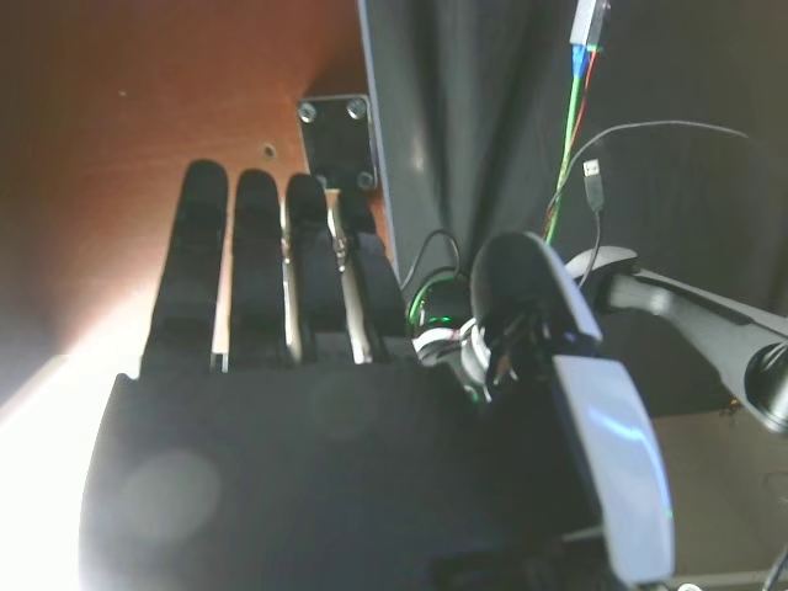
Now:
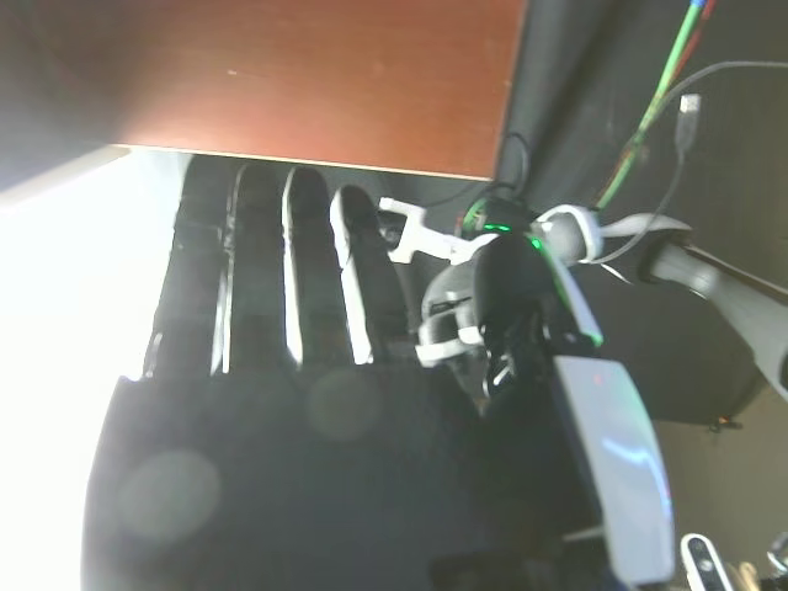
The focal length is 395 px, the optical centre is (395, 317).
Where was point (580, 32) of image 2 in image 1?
[492, 91]
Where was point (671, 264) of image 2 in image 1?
[625, 292]
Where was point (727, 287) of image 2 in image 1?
[680, 308]
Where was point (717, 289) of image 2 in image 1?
[672, 310]
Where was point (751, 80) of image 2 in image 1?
[665, 92]
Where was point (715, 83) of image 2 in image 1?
[632, 102]
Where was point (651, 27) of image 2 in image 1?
[557, 71]
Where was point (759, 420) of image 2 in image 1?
hidden
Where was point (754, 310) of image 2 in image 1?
[708, 330]
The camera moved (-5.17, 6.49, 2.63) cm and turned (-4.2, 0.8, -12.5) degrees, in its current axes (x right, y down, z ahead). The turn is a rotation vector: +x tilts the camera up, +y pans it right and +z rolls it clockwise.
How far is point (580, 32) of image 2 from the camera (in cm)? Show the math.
Match in image 1: (492, 91)
Lens distortion: too large to triangulate
Depth ≈ 55.8 cm
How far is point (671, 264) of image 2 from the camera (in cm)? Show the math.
Match in image 1: (625, 292)
Lens distortion: too large to triangulate
Depth ≈ 48.8 cm
